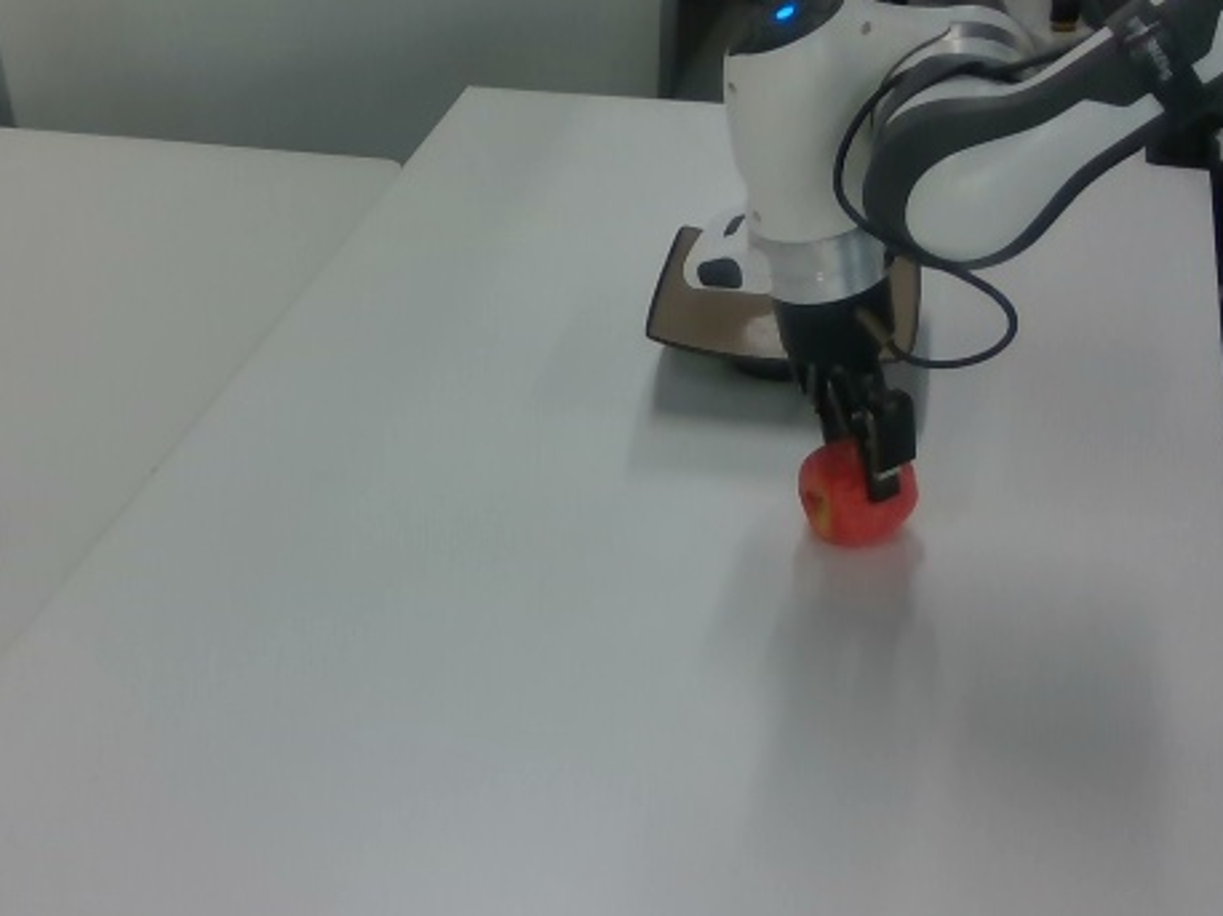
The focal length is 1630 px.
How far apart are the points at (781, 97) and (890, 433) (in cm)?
24.6
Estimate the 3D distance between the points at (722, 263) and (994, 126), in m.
0.228
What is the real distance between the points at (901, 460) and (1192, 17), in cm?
35.2
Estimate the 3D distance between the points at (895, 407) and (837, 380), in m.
0.052
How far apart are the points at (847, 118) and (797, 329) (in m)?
0.155
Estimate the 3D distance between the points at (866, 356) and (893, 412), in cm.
4.1
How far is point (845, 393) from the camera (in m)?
1.092
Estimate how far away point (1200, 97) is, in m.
0.832
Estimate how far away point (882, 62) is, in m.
0.941
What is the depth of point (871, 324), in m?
1.047
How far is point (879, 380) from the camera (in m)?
1.070
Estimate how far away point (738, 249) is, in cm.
103.9
